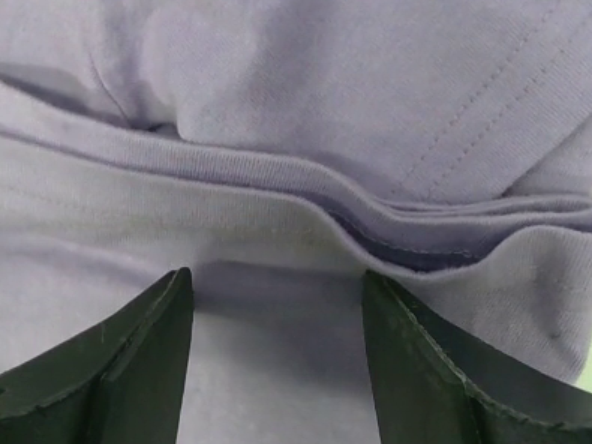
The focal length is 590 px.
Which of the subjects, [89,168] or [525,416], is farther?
[89,168]

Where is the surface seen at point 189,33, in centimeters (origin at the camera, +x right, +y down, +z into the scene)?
(-2.4, -4.3, 13.2)

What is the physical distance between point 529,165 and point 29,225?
12.9 cm

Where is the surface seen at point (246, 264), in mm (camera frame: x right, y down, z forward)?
(-13, 11, 150)

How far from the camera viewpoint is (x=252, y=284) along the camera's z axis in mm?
152

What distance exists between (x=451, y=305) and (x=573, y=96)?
5.2 cm

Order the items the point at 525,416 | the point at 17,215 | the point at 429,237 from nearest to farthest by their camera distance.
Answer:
the point at 525,416 < the point at 429,237 < the point at 17,215

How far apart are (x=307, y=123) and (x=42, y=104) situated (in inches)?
2.61

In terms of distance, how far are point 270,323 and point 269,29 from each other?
2.92 inches

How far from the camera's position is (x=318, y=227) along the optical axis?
13.6 centimetres

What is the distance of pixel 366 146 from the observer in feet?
0.43

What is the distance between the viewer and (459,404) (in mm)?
72

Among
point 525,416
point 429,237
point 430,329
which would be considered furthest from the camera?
point 429,237

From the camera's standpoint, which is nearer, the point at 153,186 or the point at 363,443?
the point at 153,186

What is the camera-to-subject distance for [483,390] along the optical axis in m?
0.08

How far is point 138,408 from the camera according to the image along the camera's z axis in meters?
0.10

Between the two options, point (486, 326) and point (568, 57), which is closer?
point (568, 57)

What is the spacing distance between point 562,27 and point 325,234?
0.212 ft

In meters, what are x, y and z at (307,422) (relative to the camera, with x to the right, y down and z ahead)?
(0.003, 0.056, 0.166)

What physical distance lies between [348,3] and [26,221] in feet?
0.34

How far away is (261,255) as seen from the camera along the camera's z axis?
14.6 centimetres

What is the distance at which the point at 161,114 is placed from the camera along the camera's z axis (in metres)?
0.14

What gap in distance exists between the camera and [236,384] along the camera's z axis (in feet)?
0.54
